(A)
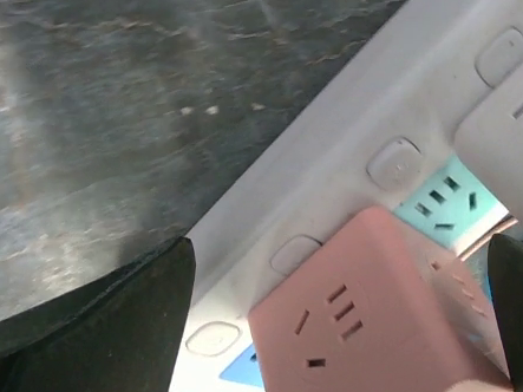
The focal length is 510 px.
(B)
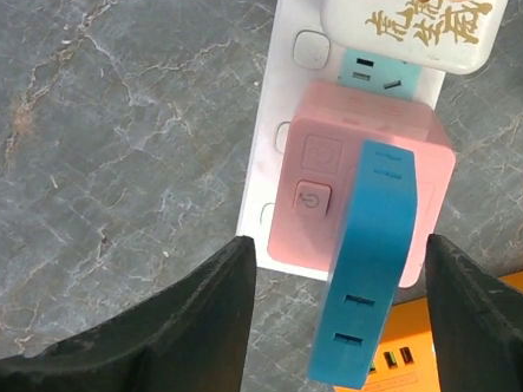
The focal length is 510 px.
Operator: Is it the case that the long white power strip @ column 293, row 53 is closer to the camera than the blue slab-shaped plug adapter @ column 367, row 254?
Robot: No.
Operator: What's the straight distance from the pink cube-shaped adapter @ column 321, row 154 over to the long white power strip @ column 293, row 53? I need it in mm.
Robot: 66 mm.
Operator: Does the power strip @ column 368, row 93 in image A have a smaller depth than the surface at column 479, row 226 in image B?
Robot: Yes.
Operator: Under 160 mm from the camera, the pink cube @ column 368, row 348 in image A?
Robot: Yes.
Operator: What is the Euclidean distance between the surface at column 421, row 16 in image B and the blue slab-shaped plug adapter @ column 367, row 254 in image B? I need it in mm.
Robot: 80 mm.
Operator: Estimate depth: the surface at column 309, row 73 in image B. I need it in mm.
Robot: 223 mm.
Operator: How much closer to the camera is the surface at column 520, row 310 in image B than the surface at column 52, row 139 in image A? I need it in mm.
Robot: 65 mm.
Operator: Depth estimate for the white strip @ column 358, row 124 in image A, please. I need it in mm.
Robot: 133 mm.
